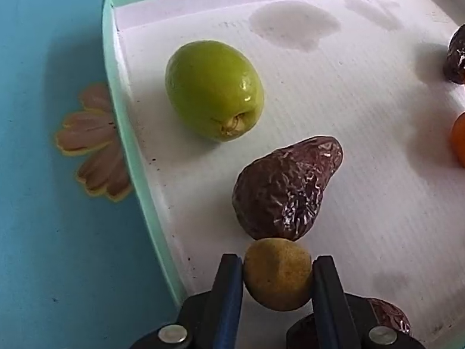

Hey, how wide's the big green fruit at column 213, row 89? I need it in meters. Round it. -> 0.04 m
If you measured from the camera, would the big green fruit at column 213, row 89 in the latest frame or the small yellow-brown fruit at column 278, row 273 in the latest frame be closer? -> the small yellow-brown fruit
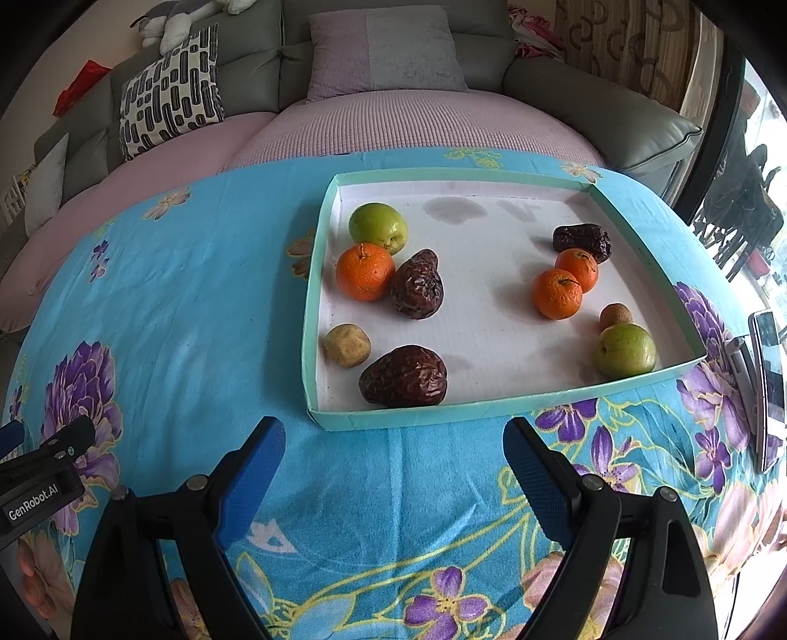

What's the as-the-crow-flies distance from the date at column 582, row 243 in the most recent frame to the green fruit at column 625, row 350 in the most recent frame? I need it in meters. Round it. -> 0.11 m
